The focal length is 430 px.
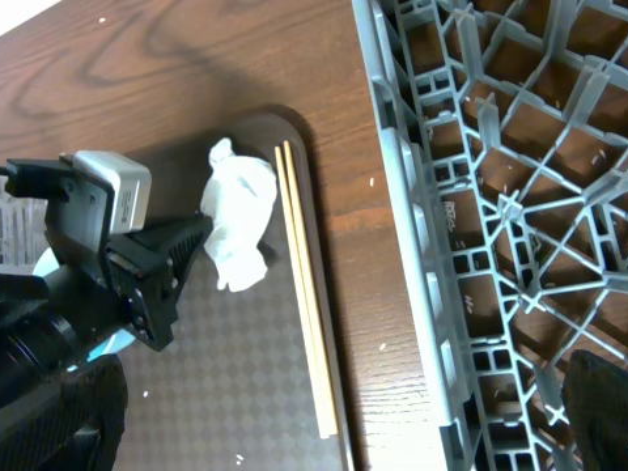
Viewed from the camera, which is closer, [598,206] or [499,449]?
[499,449]

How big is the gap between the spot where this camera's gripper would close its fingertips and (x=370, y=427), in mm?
258

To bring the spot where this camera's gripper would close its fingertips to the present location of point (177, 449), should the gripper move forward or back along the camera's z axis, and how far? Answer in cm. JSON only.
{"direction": "back", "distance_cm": 2.7}

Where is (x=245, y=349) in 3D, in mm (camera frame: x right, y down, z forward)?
(-58, 99, 372)

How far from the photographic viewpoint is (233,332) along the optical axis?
1.242 ft

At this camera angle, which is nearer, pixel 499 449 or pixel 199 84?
pixel 499 449

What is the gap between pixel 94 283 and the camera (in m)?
0.285

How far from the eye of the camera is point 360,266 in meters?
0.336

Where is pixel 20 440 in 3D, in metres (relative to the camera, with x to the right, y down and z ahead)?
(-0.047, 0.033, 0.071)

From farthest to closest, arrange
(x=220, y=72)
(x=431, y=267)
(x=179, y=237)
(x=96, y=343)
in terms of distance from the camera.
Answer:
(x=220, y=72) > (x=179, y=237) > (x=96, y=343) > (x=431, y=267)

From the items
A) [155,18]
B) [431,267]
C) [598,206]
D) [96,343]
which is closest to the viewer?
[431,267]

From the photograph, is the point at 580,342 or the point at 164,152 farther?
the point at 164,152

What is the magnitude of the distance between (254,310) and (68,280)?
0.469 feet

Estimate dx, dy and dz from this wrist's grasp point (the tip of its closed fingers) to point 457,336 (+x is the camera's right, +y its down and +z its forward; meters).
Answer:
(0.082, 0.029, 0.164)

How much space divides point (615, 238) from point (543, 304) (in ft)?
0.195

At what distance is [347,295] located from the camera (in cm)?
33.9

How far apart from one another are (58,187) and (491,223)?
278 mm

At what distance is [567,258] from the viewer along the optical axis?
0.263m

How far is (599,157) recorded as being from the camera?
266 millimetres

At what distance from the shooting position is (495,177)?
0.291 meters

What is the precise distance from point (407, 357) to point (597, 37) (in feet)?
0.852

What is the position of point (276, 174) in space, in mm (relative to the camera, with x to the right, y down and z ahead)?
(-31, -53, 371)

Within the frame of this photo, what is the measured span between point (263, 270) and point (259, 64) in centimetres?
18.6

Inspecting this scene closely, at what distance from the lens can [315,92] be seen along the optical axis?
36.3cm

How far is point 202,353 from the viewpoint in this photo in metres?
0.391

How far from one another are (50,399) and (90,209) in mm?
213

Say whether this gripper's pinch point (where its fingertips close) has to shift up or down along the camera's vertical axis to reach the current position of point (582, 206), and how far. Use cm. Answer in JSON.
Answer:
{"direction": "up", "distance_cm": 5.4}
